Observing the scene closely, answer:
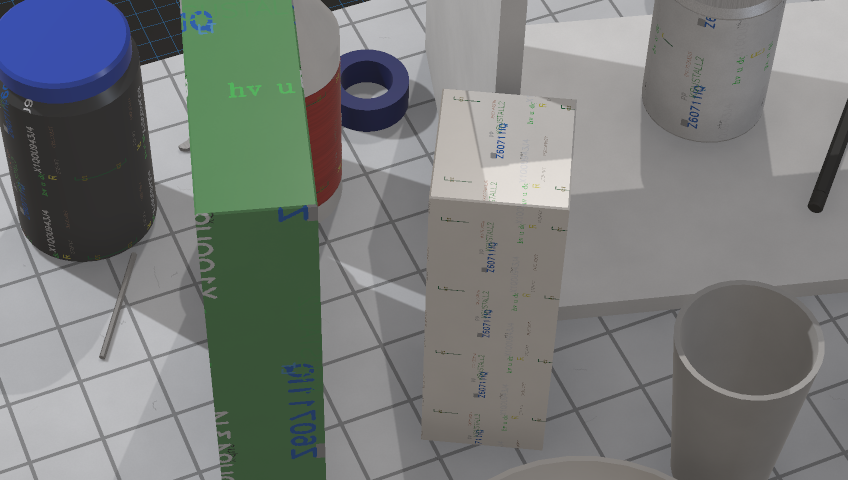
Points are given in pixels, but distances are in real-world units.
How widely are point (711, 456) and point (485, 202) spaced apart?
194 mm

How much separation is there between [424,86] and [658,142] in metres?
0.151

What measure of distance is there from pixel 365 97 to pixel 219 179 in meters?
0.418

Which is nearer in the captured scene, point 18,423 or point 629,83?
point 18,423

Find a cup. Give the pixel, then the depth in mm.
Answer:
[745,359], 1076 mm

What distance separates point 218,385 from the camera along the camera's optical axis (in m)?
0.944

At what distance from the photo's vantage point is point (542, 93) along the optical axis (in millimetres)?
1262

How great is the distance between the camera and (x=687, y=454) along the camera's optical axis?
1.062 m

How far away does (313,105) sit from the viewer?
44.53 inches

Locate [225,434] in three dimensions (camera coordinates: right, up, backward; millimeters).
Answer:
(-93, -91, -974)

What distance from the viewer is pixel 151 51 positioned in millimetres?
2537

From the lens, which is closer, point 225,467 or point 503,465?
point 225,467

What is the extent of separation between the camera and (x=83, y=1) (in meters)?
1.114

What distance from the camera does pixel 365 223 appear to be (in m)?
1.209

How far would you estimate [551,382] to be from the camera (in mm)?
1139

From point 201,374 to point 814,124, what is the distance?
15.80 inches

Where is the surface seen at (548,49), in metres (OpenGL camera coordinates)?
(0.077, 0.118, -1.286)

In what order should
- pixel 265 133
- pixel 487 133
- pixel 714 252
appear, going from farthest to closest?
pixel 714 252
pixel 487 133
pixel 265 133
